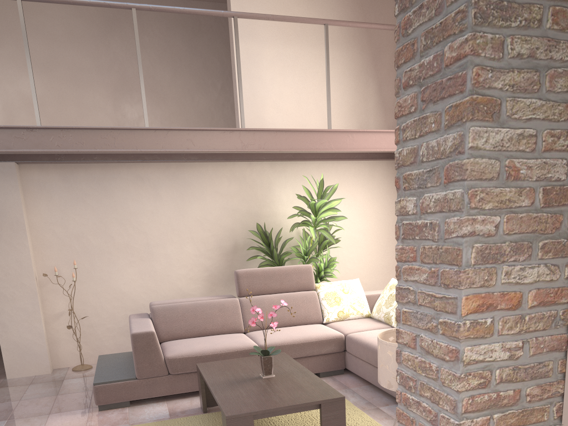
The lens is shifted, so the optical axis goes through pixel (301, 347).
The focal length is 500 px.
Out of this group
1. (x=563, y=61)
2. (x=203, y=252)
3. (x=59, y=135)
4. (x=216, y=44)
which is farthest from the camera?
(x=216, y=44)

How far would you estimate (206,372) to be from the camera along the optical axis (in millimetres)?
3558

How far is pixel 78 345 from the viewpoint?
5.16 meters

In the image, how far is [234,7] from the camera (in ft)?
17.0

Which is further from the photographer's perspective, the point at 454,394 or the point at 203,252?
the point at 203,252

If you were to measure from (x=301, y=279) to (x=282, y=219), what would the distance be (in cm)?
111

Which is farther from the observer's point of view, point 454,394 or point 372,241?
point 372,241

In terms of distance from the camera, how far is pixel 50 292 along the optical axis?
5.10 metres

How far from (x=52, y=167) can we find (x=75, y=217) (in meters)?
0.49

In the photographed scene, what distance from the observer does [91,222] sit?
5087mm

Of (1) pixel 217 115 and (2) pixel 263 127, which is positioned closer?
(2) pixel 263 127

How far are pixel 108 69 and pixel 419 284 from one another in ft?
21.2

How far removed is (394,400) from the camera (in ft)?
12.5

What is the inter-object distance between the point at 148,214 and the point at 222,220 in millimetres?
779

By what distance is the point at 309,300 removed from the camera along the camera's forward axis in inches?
194

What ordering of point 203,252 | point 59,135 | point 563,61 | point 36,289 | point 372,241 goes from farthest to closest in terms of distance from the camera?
point 372,241 → point 203,252 → point 36,289 → point 59,135 → point 563,61

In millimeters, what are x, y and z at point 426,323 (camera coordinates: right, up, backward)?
(419, 81, -1674)

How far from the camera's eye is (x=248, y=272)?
4.80 meters

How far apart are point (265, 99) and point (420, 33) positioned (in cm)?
439

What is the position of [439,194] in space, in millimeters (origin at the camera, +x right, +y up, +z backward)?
(418, 464, -1524)

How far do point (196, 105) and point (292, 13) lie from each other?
2.00 metres

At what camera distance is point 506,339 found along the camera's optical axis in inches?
61.9

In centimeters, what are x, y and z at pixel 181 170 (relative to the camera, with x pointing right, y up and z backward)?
(-125, 186, -526)
